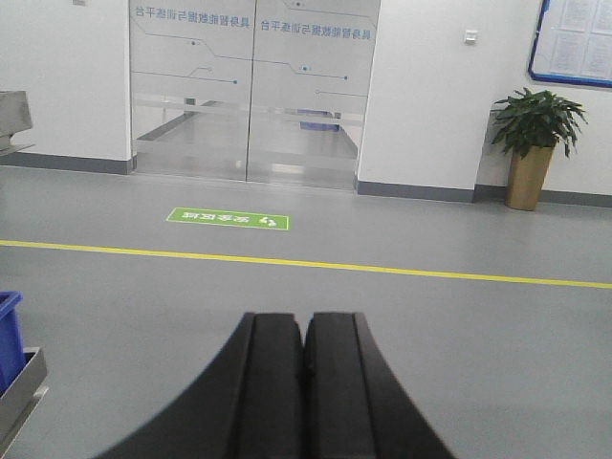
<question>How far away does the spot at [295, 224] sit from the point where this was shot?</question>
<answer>around 297.8 cm</answer>
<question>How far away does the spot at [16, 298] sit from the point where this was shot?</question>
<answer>around 90.3 cm</answer>
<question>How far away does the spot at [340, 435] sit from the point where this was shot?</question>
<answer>around 8.5 cm</answer>
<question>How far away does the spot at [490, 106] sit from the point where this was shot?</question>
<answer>around 365.0 cm</answer>
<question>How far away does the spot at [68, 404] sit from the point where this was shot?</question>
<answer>around 136.0 cm</answer>
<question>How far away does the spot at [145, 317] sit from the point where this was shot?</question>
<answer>around 182.3 cm</answer>
